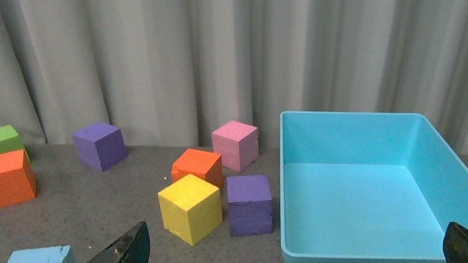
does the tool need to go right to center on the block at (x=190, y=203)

No

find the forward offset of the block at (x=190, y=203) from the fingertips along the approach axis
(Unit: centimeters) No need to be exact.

28 centimetres

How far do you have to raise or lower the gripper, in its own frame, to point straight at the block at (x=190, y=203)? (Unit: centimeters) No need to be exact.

21 centimetres down

